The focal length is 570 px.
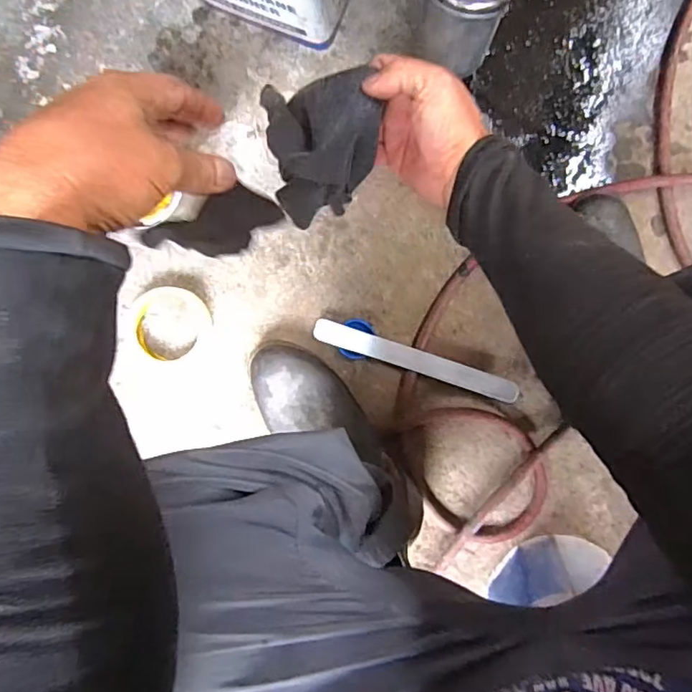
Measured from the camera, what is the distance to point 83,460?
217mm

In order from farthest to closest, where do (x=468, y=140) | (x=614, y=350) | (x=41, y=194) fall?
(x=468, y=140) > (x=614, y=350) > (x=41, y=194)

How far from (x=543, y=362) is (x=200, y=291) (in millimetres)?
452

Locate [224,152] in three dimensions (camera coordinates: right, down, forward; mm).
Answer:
(-141, -229, 635)

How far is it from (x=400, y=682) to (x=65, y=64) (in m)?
0.702

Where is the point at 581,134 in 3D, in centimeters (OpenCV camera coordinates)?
(26.0, -23.7, 59.8)

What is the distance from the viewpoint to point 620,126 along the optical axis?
591 millimetres

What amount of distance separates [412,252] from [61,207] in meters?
0.478

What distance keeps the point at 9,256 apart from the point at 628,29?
0.641 meters

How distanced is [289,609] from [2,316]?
208 mm

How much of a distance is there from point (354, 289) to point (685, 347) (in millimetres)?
419

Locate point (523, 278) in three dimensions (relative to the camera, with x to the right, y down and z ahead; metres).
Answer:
(0.106, -0.043, 0.333)

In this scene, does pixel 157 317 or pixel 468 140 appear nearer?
pixel 468 140

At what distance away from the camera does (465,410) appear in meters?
0.668

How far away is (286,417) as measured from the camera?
0.649 m

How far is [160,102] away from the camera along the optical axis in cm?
26.8

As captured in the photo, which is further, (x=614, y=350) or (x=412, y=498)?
(x=412, y=498)

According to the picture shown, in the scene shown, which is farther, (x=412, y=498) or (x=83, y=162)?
(x=412, y=498)

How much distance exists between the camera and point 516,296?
0.343 meters

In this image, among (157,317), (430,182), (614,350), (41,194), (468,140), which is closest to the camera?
(41,194)

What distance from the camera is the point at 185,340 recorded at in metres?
0.675

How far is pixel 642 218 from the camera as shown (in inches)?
24.06

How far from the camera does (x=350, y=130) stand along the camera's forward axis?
15.07 inches
